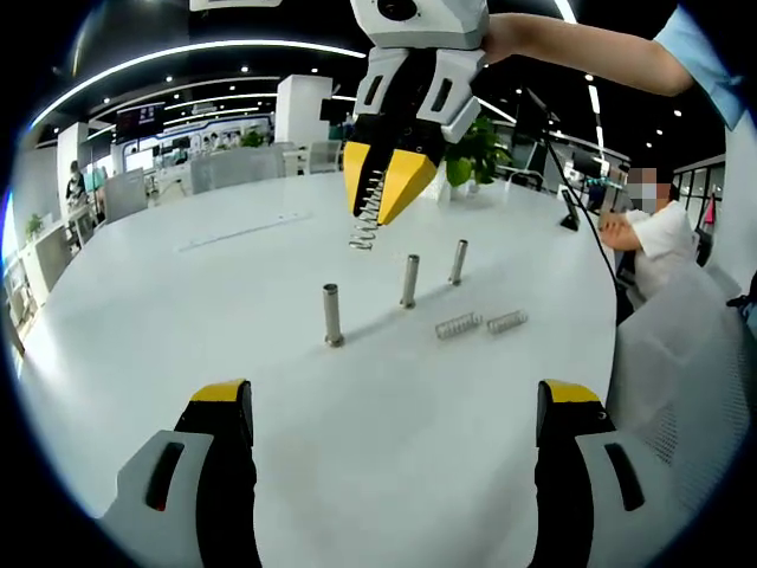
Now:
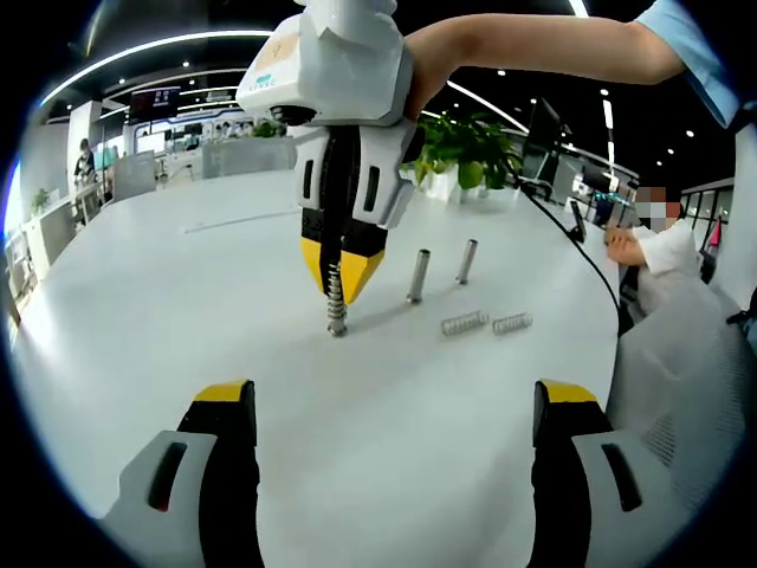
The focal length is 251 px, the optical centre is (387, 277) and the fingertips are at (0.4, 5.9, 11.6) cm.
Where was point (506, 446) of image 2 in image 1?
[509, 448]
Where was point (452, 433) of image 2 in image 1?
[450, 435]
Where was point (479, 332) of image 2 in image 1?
[474, 334]
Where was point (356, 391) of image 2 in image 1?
[355, 399]
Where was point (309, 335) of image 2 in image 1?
[307, 348]
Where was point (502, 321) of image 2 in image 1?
[496, 320]
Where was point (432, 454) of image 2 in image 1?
[430, 457]
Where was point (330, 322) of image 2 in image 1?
[327, 332]
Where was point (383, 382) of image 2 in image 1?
[381, 389]
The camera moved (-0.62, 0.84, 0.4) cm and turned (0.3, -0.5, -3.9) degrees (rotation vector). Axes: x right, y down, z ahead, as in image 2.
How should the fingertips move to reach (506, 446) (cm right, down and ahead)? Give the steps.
Same point in image 1: (509, 448)
Lens distortion: too large to triangulate
Depth ≈ 12.7 cm
Right of the camera ≈ 8.1 cm
Down from the camera ≈ 11.5 cm
From the fingertips = (right, down, depth) - fingertips = (8.1, 11.5, 12.7) - (0.4, 5.9, 11.6) = (7.7, 5.6, 1.1) cm
Between the fingers? no
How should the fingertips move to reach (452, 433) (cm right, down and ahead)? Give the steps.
Same point in image 1: (450, 435)
Lens distortion: too large to triangulate
Depth ≈ 13.8 cm
Right of the camera ≈ 4.2 cm
Down from the camera ≈ 10.3 cm
From the fingertips = (right, down, depth) - fingertips = (4.2, 10.3, 13.8) - (0.4, 5.9, 11.6) = (3.8, 4.4, 2.2) cm
Between the fingers? no
